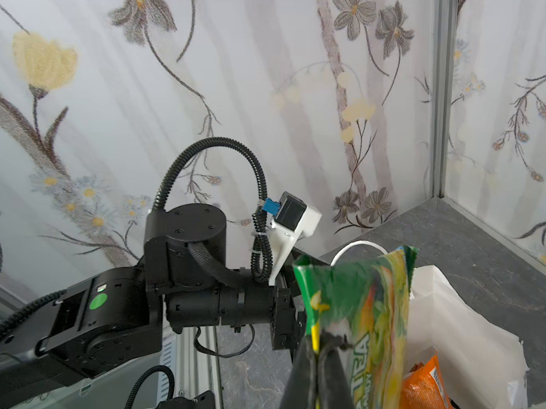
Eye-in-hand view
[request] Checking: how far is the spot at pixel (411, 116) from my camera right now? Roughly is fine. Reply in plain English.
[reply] Looking through the camera, the spot at pixel (411, 116) is about 0.65 meters away.
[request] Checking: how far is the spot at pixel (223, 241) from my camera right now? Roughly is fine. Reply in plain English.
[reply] Looking through the camera, the spot at pixel (223, 241) is about 0.28 meters away.
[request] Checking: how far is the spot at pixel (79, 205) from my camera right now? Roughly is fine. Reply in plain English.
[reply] Looking through the camera, the spot at pixel (79, 205) is about 0.57 meters away.
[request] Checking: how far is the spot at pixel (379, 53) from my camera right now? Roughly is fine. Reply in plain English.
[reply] Looking through the camera, the spot at pixel (379, 53) is about 0.55 meters away.
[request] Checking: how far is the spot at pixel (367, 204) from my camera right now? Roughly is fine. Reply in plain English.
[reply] Looking through the camera, the spot at pixel (367, 204) is about 0.76 meters away.
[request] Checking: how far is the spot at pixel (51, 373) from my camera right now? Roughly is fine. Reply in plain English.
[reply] Looking through the camera, the spot at pixel (51, 373) is about 0.28 meters away.
